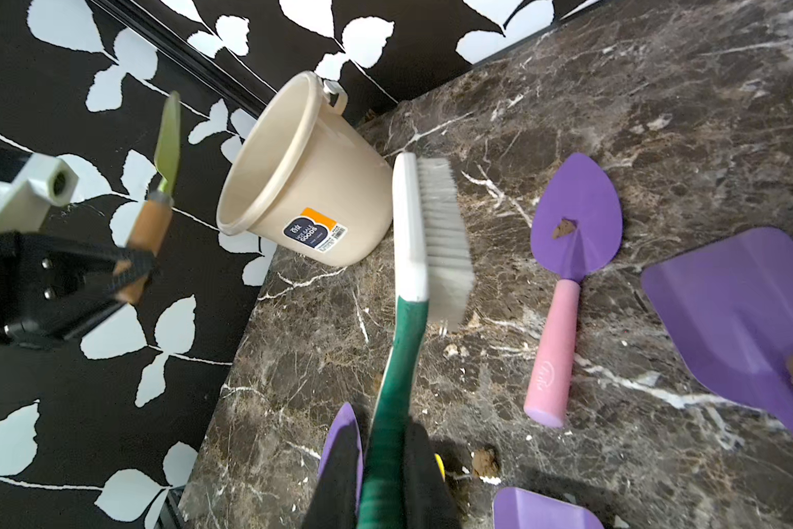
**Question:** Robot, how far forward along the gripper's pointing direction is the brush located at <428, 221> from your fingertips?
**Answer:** Still 6.6 cm.

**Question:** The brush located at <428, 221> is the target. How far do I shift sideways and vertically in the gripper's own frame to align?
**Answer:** Go 1.9 cm to the right and 3.1 cm up.

